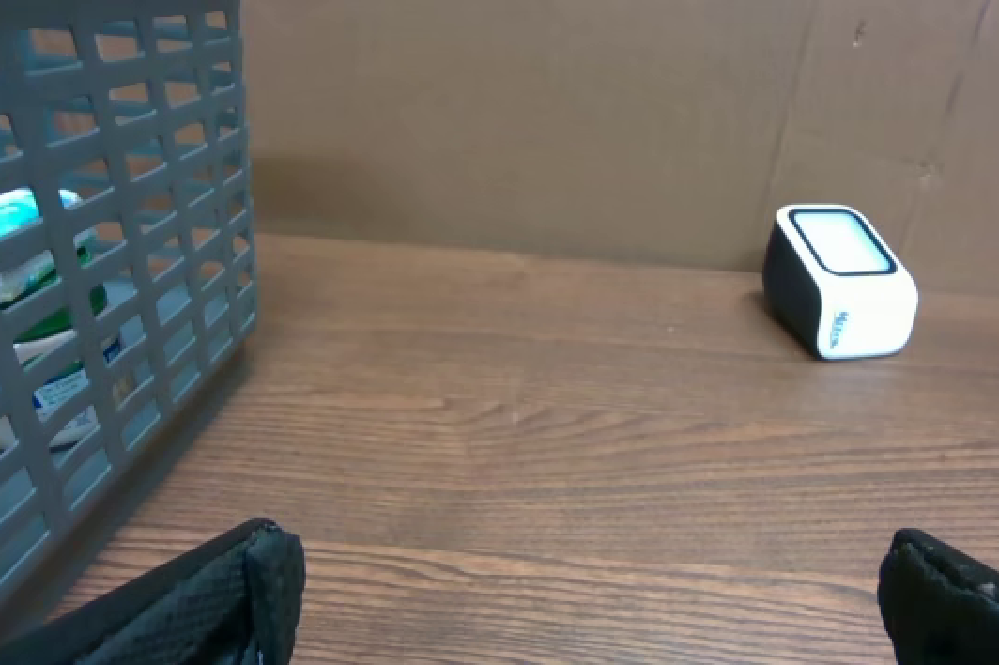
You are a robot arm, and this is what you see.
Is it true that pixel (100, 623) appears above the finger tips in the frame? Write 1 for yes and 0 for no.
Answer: 0
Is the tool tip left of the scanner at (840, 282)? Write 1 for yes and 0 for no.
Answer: 1
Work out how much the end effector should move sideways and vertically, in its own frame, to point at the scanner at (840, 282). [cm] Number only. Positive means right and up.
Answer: [19.4, -9.3]
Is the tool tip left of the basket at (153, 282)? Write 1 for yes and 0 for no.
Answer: 0
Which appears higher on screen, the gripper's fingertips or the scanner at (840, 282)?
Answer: the scanner at (840, 282)
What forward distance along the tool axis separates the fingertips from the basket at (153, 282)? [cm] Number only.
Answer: 18.7
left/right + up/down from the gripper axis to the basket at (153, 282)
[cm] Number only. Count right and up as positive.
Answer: [-19.7, -2.5]
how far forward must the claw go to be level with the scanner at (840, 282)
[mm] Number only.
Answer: 366
